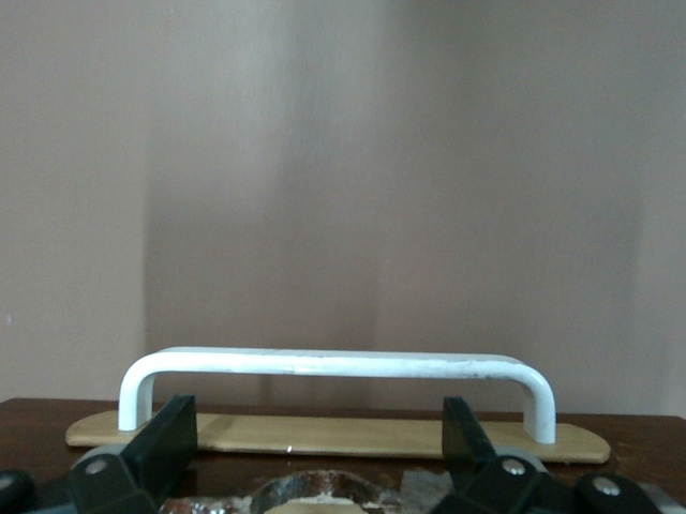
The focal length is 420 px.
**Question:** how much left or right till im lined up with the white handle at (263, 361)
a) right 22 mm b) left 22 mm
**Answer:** b) left 22 mm

